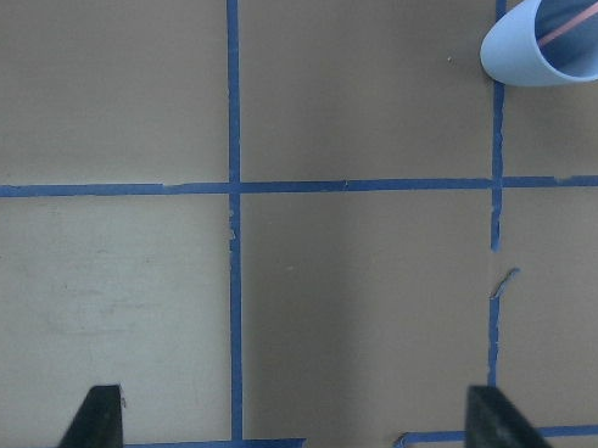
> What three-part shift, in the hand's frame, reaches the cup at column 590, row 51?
About 26.0 cm to the right, 14.2 cm up and 30.0 cm forward.
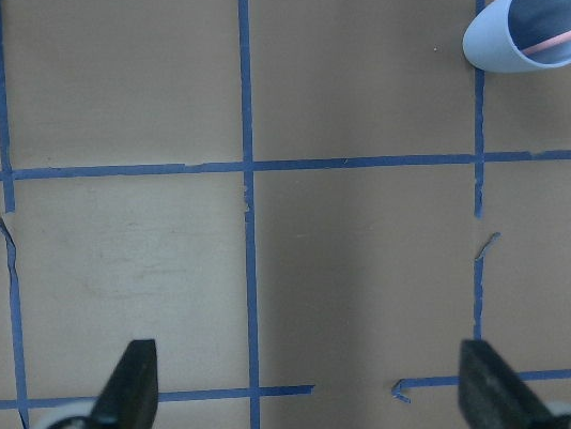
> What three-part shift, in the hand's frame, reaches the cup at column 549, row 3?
About 23.8 cm to the right, 17.8 cm up and 29.5 cm forward.
